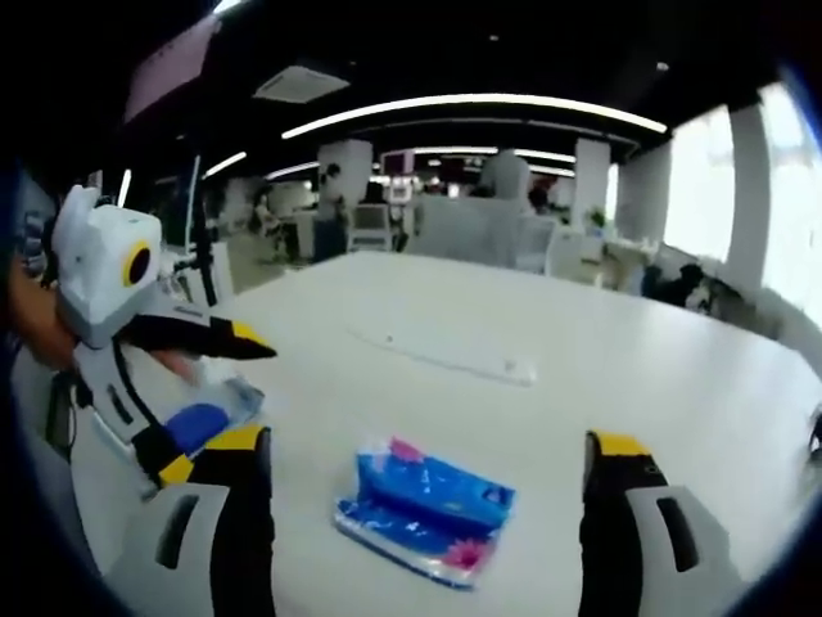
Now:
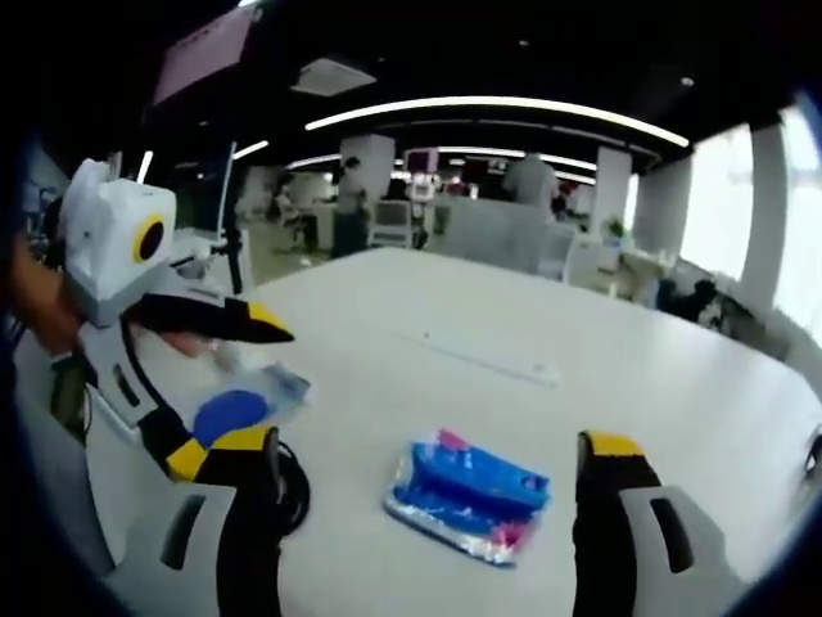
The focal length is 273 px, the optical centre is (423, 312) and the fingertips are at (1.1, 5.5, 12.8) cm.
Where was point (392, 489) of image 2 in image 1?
[338, 503]
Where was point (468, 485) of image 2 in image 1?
[418, 501]
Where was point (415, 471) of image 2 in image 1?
[362, 485]
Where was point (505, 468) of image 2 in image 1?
[465, 480]
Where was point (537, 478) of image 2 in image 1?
[501, 490]
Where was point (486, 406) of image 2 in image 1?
[450, 412]
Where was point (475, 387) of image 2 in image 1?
[440, 391]
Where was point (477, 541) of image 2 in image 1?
[433, 562]
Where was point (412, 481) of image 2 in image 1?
[360, 495]
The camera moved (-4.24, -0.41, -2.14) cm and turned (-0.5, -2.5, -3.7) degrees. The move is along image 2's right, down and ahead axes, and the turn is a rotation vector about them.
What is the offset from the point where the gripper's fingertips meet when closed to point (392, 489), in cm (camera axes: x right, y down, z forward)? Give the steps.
Same point in image 1: (338, 503)
Lens distortion: too large to triangulate
Depth ≈ 19.7 cm
Right of the camera ≈ -2.6 cm
Down from the camera ≈ 15.1 cm
From the fingertips = (right, down, depth) - fingertips = (-2.6, 15.1, 19.7) - (1.1, 5.5, 12.8) = (-3.7, 9.6, 6.9) cm
Between the fingers? no
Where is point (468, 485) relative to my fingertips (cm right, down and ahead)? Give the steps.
Same point in image 1: (418, 501)
Lens distortion: too large to triangulate
Depth ≈ 19.4 cm
Right of the camera ≈ 3.8 cm
Down from the camera ≈ 14.5 cm
From the fingertips = (right, down, depth) - fingertips = (3.8, 14.5, 19.4) - (1.1, 5.5, 12.8) = (2.7, 9.0, 6.6) cm
Between the fingers? no
